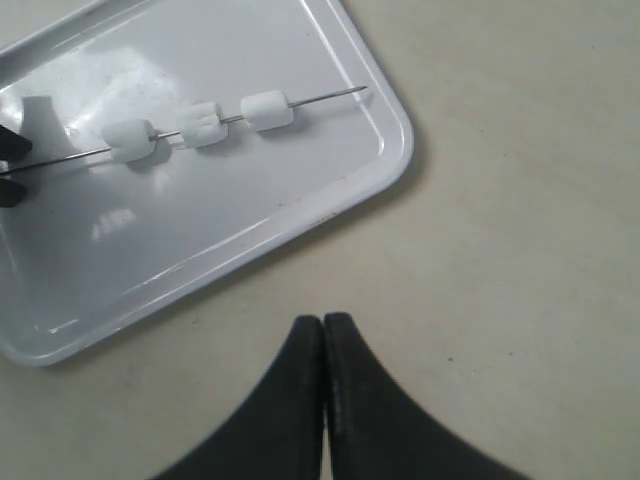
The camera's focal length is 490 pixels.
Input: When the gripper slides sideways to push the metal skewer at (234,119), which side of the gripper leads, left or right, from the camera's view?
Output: left
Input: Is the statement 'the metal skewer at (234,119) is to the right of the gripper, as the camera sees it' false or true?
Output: false
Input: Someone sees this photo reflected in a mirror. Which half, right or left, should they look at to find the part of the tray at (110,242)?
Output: right
